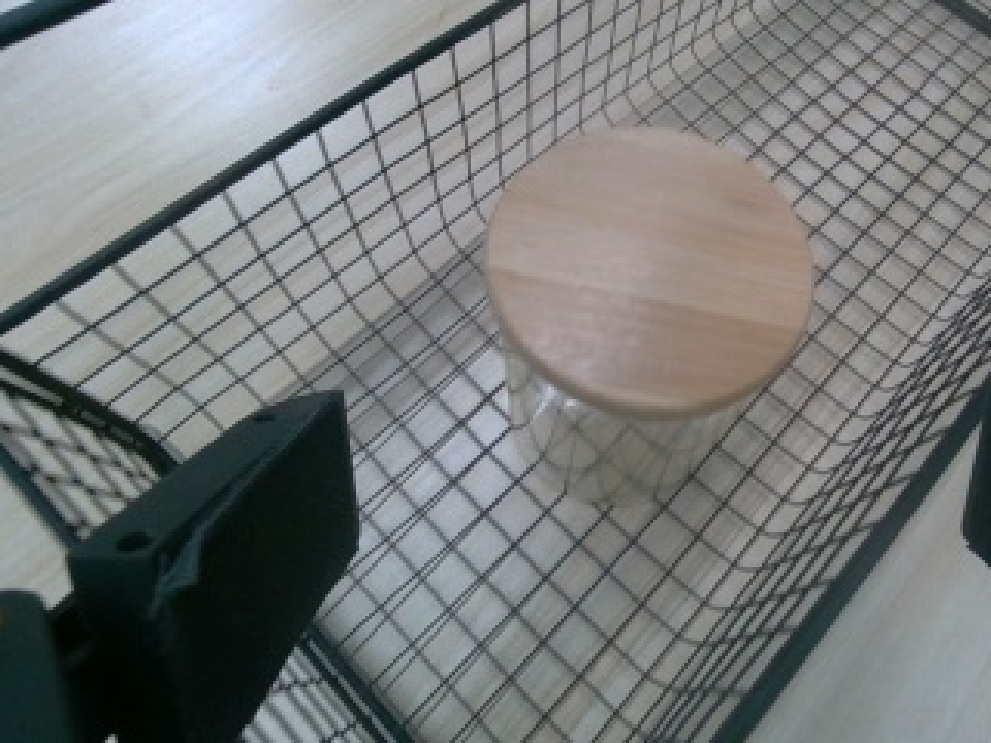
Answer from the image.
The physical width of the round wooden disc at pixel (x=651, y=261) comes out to 6.6 centimetres.
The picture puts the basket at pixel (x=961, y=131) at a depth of 27.7 centimetres.
